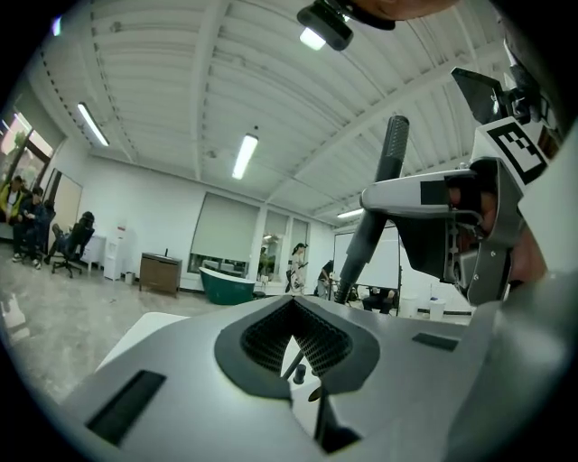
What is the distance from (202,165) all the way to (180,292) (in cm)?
287.9

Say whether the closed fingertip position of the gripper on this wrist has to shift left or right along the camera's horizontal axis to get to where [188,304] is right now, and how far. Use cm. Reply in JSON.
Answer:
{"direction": "left", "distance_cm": 189.0}

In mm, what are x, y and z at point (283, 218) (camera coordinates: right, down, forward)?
(-242, -335, 4276)

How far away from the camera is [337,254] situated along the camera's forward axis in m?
2.442

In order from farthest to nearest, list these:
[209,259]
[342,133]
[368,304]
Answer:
1. [209,259]
2. [368,304]
3. [342,133]

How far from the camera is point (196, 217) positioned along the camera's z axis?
296.1cm

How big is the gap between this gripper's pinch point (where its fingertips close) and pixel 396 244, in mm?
2101

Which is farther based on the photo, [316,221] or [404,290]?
[316,221]

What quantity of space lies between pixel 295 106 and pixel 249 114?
0.626 m

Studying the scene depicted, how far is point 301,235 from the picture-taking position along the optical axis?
4.535 metres

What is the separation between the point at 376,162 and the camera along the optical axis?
6.709ft

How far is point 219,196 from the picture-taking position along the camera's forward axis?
3.336m

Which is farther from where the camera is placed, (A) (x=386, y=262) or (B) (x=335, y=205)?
(B) (x=335, y=205)

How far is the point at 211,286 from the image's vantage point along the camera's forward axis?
234.0cm

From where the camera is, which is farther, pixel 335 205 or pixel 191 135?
pixel 335 205

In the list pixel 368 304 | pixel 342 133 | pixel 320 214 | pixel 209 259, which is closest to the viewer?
pixel 342 133

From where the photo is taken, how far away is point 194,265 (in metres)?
2.844

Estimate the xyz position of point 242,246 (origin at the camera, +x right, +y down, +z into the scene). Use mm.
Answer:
(-1304, 472, 3540)

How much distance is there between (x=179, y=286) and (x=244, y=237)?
2000mm

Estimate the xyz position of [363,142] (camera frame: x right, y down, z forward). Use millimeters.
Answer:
(1092, -1316, 1699)

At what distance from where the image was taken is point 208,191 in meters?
3.168

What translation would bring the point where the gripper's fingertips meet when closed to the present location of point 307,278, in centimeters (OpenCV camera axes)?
(54.4, 157.1, 421.8)

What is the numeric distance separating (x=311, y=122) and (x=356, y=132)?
60.5 cm

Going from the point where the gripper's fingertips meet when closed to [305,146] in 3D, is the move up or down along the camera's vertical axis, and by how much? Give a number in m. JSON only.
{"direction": "up", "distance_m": 1.390}

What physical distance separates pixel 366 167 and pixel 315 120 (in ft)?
4.313

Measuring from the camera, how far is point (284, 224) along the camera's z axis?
4280 millimetres

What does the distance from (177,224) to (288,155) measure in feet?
9.641
